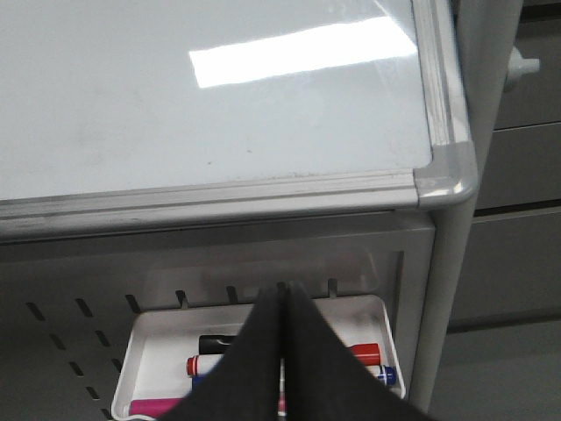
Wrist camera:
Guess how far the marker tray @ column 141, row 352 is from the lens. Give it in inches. ~13.7 in
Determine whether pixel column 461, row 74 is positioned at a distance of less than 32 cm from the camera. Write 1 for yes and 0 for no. 1
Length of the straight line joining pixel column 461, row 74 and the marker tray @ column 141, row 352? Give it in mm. ~306 mm
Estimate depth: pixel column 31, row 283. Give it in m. ~0.325 m
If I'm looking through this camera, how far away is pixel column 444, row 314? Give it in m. ~0.346 m
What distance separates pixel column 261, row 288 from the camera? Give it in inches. ~13.5 in
